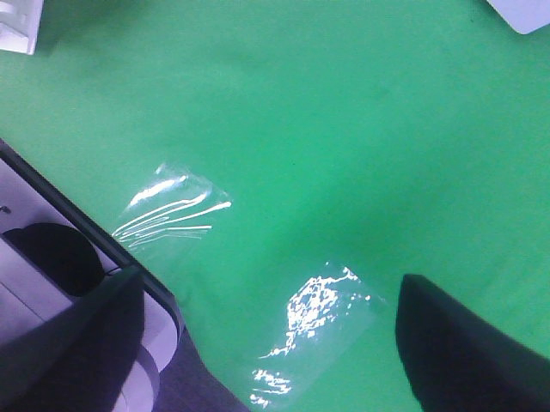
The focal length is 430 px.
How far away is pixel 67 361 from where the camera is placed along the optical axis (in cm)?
7.5

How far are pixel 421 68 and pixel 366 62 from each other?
0.133ft

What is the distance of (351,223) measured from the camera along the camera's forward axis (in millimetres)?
319

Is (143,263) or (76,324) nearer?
(76,324)

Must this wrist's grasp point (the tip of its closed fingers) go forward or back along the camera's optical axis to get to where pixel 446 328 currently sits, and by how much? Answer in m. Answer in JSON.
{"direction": "back", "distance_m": 0.025}

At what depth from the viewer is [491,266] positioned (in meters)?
0.326

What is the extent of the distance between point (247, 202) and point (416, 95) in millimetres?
146

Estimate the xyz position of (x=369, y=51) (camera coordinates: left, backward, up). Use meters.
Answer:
(-0.069, -0.313, 0.100)

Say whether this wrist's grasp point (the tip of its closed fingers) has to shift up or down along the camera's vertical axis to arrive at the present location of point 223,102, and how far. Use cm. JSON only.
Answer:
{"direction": "up", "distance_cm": 9.4}

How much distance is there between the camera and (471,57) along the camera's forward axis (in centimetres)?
31.7

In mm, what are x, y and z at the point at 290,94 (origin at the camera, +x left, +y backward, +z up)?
(-11, -312, 69)

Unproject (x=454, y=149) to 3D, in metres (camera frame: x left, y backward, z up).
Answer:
(-0.132, -0.320, 0.029)

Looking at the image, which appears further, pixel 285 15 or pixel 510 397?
pixel 285 15

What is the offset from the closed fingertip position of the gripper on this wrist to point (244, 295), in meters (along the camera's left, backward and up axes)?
(0.023, -0.203, -0.049)

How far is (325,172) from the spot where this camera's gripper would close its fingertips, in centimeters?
20.5

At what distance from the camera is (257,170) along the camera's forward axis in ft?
1.037

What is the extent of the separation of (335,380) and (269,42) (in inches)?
10.02

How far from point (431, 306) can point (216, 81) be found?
0.247 m

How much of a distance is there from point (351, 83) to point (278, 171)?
0.272 ft

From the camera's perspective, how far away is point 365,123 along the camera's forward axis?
0.315m

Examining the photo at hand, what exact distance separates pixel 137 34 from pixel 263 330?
0.235 meters

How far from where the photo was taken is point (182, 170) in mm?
316

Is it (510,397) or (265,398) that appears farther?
(265,398)

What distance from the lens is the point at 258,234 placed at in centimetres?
32.0

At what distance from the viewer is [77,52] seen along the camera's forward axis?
313 millimetres
